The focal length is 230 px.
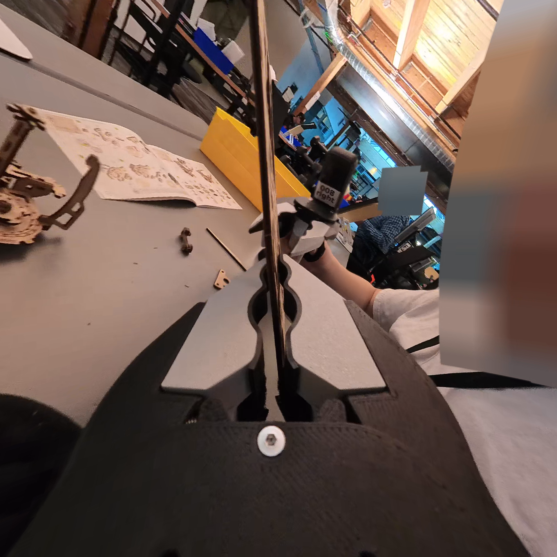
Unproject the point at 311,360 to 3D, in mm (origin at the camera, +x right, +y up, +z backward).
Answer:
(10, -25, -72)

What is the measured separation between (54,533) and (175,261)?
249 mm

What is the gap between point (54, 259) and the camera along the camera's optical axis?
0.583ft

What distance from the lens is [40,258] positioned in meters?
0.171

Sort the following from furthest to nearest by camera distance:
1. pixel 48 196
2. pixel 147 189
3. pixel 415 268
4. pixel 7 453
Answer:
pixel 415 268
pixel 147 189
pixel 48 196
pixel 7 453

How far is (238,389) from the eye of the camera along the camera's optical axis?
0.230 ft

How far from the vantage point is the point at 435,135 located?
4832mm

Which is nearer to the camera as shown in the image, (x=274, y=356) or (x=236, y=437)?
(x=236, y=437)

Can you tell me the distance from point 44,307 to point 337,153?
34.4 centimetres

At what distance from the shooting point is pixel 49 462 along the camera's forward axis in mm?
103

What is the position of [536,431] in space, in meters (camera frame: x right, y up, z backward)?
(0.224, -0.133, -0.203)

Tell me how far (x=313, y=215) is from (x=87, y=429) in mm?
327

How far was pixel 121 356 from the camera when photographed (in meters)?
0.167

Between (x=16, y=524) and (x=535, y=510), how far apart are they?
12.08 inches

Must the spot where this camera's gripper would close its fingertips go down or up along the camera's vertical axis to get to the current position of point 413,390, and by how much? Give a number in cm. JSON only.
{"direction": "down", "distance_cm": 4.5}

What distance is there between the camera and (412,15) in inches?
135.16

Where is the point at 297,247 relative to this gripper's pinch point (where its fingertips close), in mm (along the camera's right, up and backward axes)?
(22, 21, -112)

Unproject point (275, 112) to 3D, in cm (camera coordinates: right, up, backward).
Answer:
(-1.7, 94.6, -133.2)

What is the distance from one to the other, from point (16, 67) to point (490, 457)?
0.669m

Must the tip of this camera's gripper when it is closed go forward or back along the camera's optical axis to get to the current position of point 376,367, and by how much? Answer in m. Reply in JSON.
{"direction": "back", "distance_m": 0.083}

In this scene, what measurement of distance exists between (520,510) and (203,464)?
0.268m

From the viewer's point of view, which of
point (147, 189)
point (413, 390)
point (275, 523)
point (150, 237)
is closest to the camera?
point (275, 523)

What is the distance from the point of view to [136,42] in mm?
3722

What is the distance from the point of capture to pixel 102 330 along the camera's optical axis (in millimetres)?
170

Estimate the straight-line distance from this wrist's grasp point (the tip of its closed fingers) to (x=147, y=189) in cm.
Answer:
24.9

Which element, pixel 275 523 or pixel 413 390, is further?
pixel 413 390

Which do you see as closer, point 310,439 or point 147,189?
point 310,439
